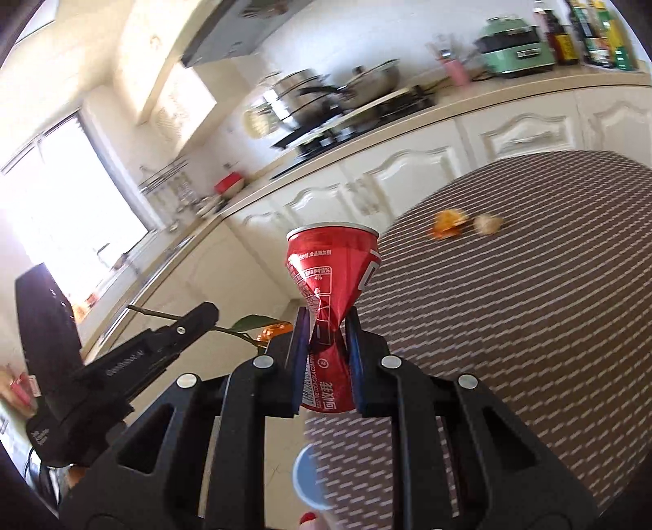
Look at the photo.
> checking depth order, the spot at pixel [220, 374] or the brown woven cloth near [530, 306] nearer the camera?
The brown woven cloth near [530, 306]
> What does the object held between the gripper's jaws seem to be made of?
It seems to be made of thin metal.
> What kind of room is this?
A kitchen.
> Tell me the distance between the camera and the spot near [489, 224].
0.252 metres
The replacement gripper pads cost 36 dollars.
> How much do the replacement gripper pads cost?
The replacement gripper pads cost 36 dollars.
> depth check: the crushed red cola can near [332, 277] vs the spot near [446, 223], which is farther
The spot near [446, 223]
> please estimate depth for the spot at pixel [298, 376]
0.076 metres
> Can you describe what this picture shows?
A black robotic gripper holds a crumpled red can in a kitchen with pale cabinets, beside a rounded table with a brown patterned covering.
